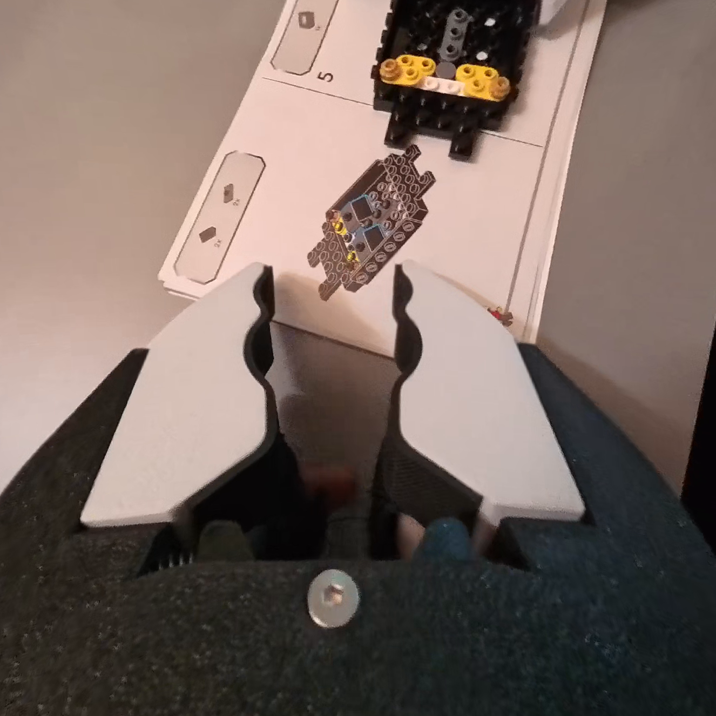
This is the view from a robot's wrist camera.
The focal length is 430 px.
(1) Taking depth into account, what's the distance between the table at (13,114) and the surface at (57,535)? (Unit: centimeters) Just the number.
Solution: 19.0
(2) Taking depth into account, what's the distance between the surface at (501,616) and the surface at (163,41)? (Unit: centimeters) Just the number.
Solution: 22.3
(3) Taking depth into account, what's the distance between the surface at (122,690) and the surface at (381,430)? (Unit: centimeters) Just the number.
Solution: 10.1
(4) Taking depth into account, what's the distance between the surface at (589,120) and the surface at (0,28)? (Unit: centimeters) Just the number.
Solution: 25.6
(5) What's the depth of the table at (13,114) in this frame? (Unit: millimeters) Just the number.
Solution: 160
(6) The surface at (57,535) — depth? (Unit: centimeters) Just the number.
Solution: 6.2
